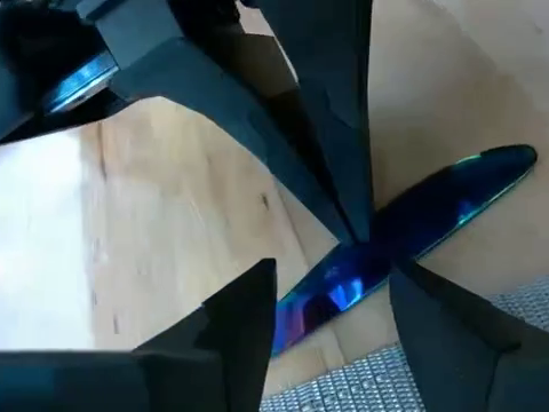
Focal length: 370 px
the spot at [541, 161] depth from viewpoint = 11 cm
range to the spot at [287, 254] = 14 cm
real distance the spot at [400, 238] to the spot at [399, 319] = 3 cm
camera proximity the spot at [438, 314] vs the spot at [460, 214] = The spot at [438, 314]
the spot at [287, 254] distance from the spot at [460, 214] = 6 cm
camera-to-spot at [399, 319] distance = 10 cm
camera range to the spot at [546, 135] = 11 cm
